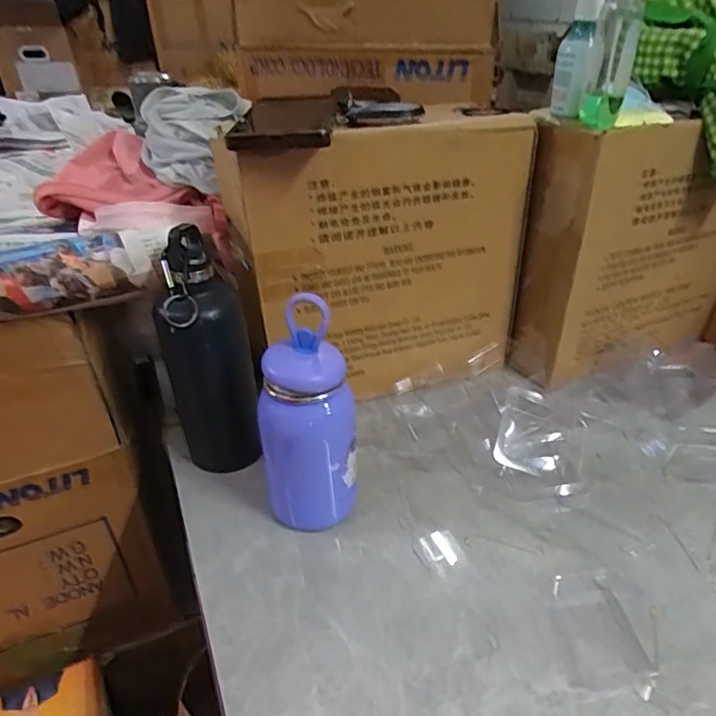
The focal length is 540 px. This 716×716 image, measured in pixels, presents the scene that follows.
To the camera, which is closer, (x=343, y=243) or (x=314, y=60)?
(x=343, y=243)

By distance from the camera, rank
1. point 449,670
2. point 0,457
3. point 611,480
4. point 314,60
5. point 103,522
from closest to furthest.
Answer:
point 449,670, point 611,480, point 0,457, point 103,522, point 314,60

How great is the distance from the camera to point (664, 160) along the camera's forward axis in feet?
1.686

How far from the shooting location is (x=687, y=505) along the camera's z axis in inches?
18.01

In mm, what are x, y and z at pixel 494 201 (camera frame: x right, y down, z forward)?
(132, -149, 529)

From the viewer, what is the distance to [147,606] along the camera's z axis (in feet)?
2.266

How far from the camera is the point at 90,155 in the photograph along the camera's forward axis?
64.4 cm

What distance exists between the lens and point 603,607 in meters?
0.375

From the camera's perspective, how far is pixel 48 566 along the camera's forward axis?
0.608m

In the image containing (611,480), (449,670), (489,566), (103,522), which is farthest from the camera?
(103,522)

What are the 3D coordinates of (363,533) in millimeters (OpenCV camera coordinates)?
(5, 147, 444)

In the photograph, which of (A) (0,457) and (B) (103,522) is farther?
(B) (103,522)

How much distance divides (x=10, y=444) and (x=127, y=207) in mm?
250

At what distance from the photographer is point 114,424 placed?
0.564 m

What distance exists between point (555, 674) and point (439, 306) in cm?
35.9

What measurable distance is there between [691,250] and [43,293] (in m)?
0.645

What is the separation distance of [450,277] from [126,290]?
302 mm

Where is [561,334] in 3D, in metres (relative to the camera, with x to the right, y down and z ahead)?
(0.217, -0.024, 0.569)

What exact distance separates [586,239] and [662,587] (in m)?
0.319

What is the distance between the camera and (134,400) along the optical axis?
707 mm

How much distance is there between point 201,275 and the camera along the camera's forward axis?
0.438 m

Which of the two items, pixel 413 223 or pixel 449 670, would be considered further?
pixel 413 223

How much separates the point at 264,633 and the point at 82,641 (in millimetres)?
442
